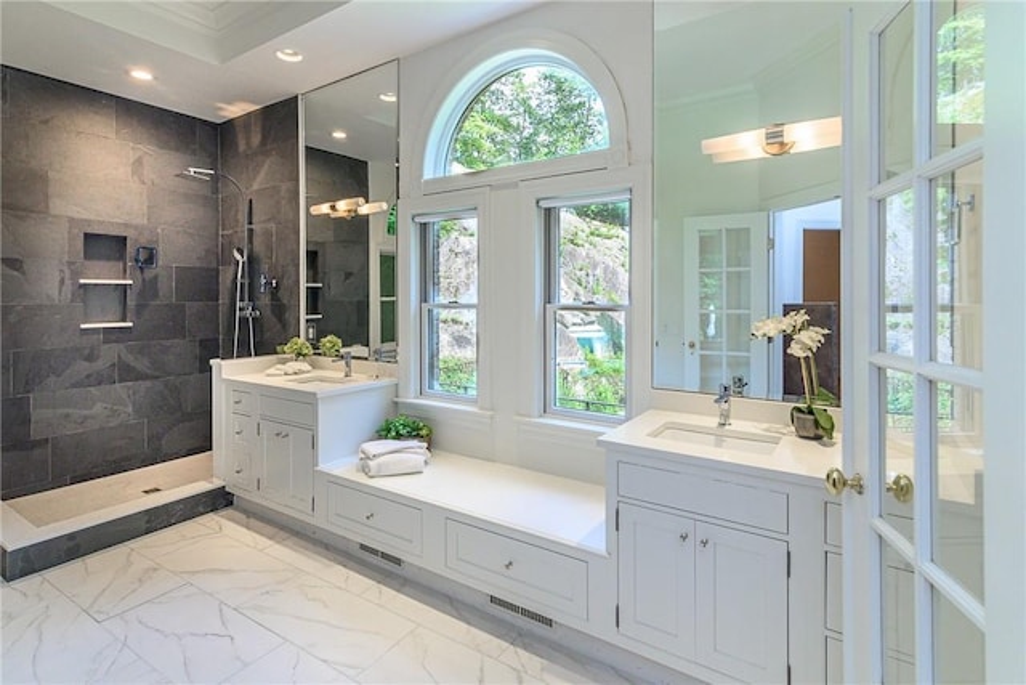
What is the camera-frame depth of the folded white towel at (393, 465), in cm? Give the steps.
Edge pixels: (360, 468), (427, 461)
Physical span across the view: about 36.0 cm
Span in the image = sqrt((427 - 360)^2 + (468 - 461)^2) = 67 px
Focal length: about 530 px
Distance from the camera = focal length * physical span / span in the image = 530 * 36.0 / 67 = 284.8 cm
